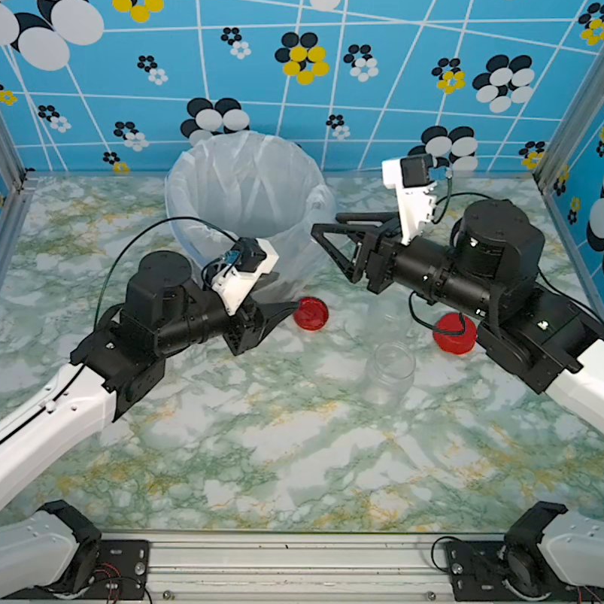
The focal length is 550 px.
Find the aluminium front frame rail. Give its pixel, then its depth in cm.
(202, 594), 74.1 cm
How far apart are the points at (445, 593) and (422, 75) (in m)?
0.853
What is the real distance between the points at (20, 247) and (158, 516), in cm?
58.3
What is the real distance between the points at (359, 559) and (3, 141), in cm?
101.5
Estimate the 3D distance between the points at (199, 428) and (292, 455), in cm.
15.1
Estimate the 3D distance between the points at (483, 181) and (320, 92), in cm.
42.5
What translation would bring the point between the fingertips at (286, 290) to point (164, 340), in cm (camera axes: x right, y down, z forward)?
-14.6, 4.2, -11.0
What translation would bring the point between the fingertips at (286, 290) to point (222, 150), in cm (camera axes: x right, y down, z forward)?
-9.3, -20.9, 18.0
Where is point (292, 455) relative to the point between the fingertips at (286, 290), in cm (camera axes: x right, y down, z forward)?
1.7, 26.8, 12.1
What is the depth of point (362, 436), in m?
0.871
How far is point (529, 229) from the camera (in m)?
0.496
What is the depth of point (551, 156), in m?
1.199
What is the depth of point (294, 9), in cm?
97.7
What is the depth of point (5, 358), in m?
0.960
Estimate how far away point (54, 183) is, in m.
1.221
